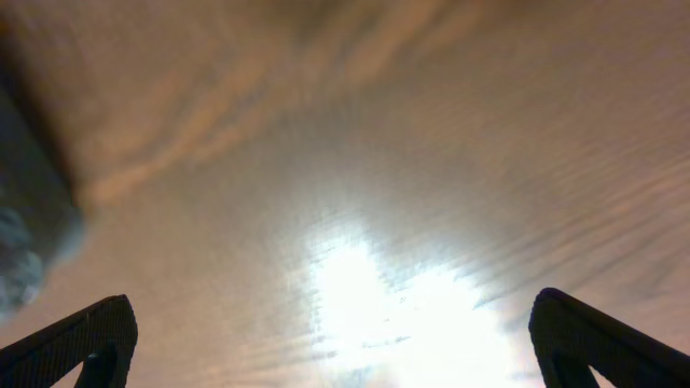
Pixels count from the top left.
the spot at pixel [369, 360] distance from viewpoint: 247 millimetres
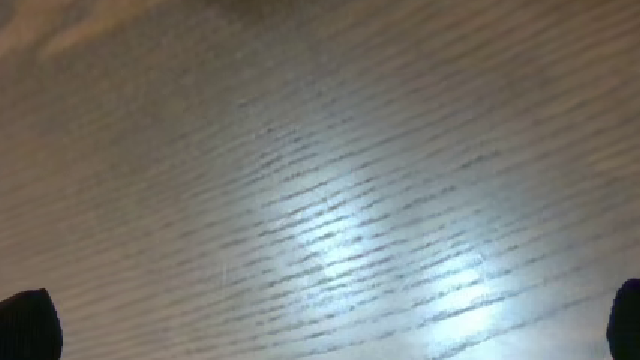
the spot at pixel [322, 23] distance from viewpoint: 152 millimetres
